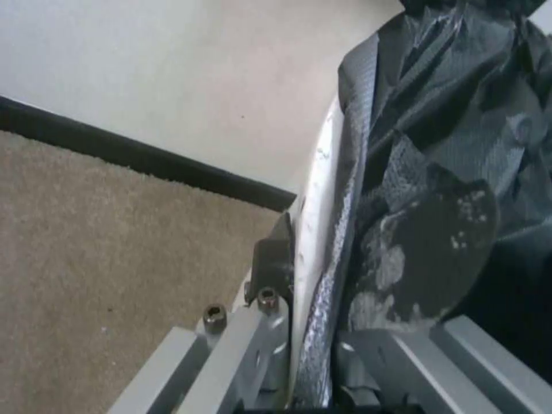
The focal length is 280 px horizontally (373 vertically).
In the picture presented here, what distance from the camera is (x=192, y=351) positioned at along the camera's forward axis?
0.082 m

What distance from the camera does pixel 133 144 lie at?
493 mm

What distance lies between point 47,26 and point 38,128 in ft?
0.495

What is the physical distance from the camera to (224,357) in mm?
75

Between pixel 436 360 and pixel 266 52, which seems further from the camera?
pixel 266 52

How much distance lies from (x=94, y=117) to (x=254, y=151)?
27.0 centimetres

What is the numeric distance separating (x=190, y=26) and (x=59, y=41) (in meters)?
0.174

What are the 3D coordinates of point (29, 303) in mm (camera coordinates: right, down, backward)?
(-340, 97, -382)

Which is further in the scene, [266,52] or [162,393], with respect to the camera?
[266,52]

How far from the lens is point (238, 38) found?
38.8 centimetres

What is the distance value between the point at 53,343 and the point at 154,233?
0.183 metres

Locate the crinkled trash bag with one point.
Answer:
(437, 87)

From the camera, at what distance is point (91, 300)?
16.50 inches

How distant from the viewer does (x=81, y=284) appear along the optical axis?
1.376 ft

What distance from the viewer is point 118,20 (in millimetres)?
358

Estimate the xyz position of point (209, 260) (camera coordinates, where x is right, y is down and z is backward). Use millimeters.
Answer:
(-126, 73, -533)

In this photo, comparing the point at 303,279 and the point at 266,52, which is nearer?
the point at 303,279

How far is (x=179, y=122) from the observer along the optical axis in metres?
0.476

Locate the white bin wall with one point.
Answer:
[314,183]
